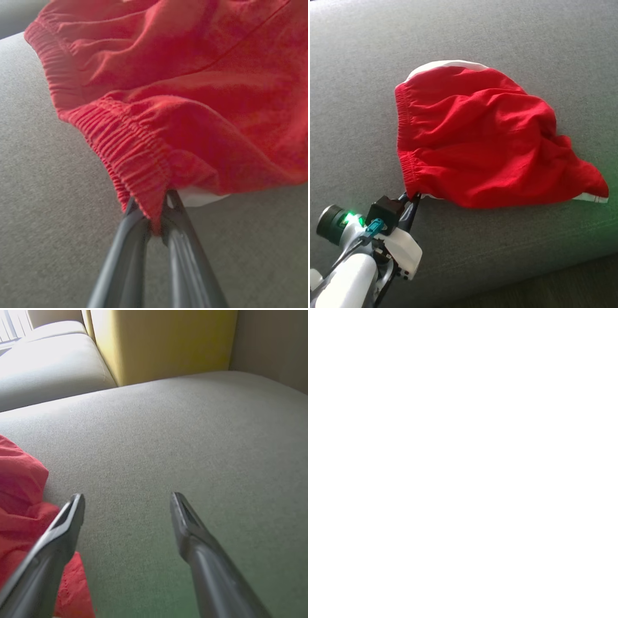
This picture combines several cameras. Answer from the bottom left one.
depth separation the point at [282, 398] to the yellow cushion at pixel [161, 339] (centimetres) = 19.5
depth separation the point at [234, 492] to the point at [154, 330] (centimetres) = 33.2
depth separation the point at [195, 534] to the point at [278, 375] (centimetres) = 43.4
depth separation the point at [224, 399] to the point at [296, 347] (centimetres) = 12.0
